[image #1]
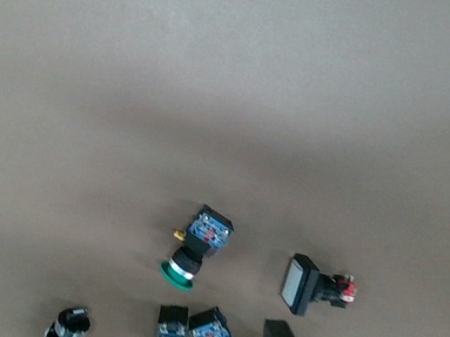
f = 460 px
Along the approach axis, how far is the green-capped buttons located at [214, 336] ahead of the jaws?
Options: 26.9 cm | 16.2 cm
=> 26.9 cm
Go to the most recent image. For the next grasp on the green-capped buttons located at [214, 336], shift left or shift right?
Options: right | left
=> right
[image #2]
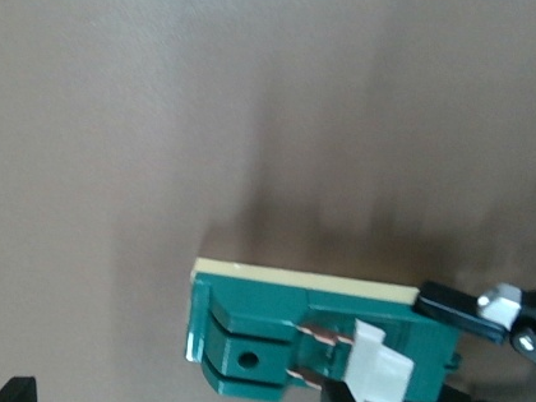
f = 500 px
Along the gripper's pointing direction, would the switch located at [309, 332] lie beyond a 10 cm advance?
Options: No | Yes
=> No
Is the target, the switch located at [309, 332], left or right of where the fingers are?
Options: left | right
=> right
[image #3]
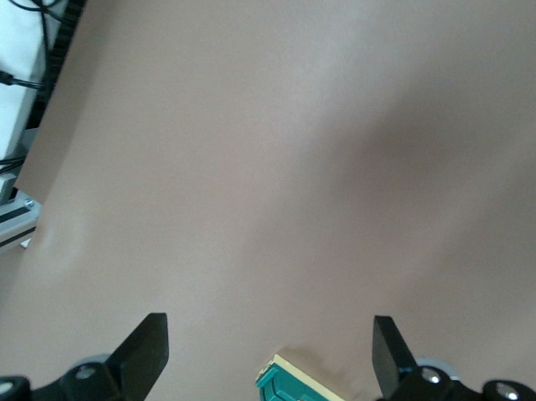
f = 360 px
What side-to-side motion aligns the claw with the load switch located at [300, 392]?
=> Right by 1.7 cm
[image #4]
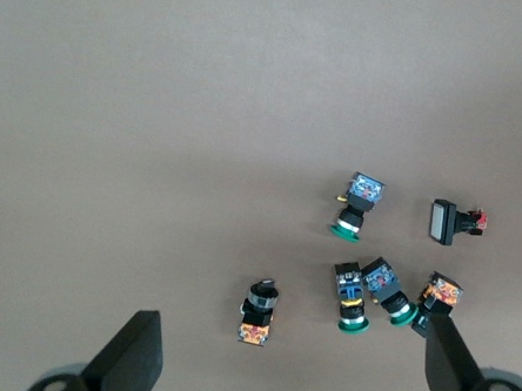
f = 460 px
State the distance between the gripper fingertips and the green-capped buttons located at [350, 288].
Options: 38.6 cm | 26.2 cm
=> 38.6 cm
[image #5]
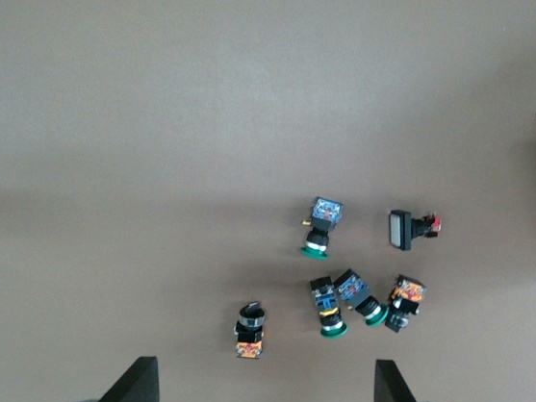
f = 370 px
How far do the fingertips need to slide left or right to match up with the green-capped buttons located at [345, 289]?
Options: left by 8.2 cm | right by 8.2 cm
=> right by 8.2 cm
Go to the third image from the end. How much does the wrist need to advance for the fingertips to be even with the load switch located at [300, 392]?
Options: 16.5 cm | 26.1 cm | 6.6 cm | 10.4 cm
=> 26.1 cm
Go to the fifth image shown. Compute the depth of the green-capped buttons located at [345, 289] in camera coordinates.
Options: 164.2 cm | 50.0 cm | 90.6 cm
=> 50.0 cm
